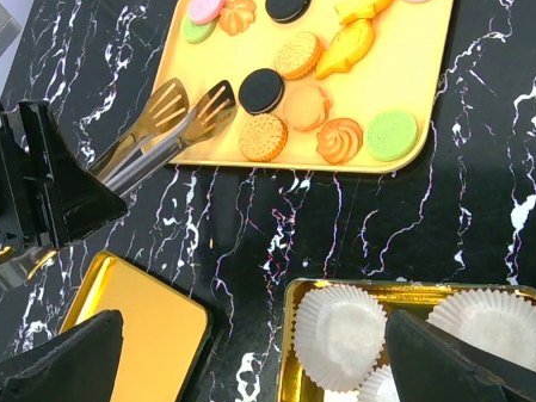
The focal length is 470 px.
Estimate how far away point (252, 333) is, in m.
0.414
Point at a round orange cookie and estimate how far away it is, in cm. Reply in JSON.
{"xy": [307, 104], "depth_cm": 41.8}
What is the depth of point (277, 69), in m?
0.444
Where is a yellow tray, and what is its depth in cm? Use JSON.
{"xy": [159, 357], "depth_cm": 45.5}
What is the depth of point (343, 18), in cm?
41.2
